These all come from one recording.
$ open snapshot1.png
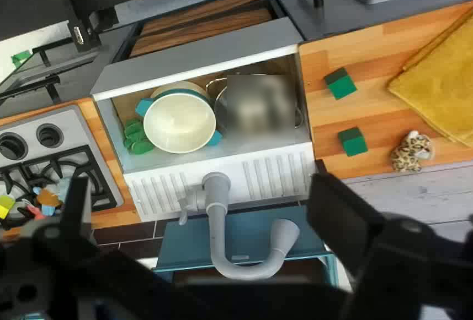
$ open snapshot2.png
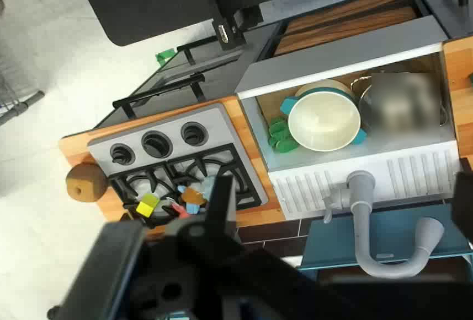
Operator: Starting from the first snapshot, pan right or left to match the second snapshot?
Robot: left
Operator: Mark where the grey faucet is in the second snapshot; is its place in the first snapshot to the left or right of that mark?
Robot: left
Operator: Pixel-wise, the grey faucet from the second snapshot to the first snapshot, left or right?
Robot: left
